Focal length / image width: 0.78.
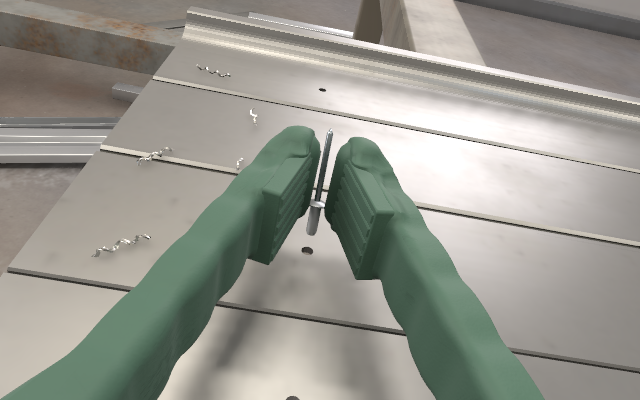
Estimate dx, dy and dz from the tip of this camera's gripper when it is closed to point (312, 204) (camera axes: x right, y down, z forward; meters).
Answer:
(-0.004, 0.011, 0.000)

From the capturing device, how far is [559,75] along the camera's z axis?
207.0 cm

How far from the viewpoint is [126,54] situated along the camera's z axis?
1146 millimetres

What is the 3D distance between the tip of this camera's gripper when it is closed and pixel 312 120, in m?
0.094

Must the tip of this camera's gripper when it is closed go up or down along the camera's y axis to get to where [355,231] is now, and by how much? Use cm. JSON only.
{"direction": "down", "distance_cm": 1.9}

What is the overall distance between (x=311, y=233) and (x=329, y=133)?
0.120 feet

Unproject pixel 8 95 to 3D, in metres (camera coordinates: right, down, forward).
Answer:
(-0.736, -0.247, 1.187)

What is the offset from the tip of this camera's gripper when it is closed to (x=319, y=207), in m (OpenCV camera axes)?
(-0.001, 0.012, -0.001)

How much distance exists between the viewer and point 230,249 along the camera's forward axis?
4.74 inches

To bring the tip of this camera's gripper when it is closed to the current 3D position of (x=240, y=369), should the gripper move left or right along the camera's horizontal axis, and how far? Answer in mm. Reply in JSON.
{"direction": "left", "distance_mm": 24}

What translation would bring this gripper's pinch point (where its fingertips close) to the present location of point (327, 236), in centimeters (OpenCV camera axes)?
(0.2, 2.4, 1.8)

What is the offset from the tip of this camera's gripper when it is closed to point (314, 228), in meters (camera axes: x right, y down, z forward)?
(-0.003, 0.020, 0.004)

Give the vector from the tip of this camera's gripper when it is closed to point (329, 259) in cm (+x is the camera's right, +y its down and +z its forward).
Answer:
(0.3, 3.2, 0.8)

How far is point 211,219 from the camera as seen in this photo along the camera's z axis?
0.121 metres

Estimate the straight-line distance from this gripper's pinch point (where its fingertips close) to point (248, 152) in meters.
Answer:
0.064

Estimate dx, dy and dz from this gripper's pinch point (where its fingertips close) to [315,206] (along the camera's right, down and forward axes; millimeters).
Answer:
(-3, 12, -1)

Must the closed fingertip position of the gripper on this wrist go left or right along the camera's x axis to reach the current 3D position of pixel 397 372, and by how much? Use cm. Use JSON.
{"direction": "right", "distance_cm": 2.2}

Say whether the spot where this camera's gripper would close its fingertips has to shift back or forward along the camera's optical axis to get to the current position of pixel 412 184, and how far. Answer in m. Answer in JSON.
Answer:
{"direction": "forward", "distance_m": 0.058}
